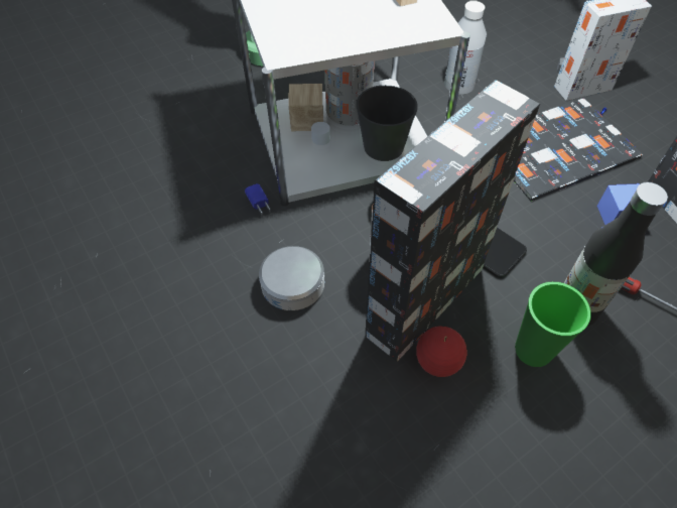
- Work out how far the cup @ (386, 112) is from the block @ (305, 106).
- It's about 0.127 m.
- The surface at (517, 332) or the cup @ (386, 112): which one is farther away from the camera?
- The cup @ (386, 112).
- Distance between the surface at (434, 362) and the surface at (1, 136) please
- Somewhere around 0.780 m.
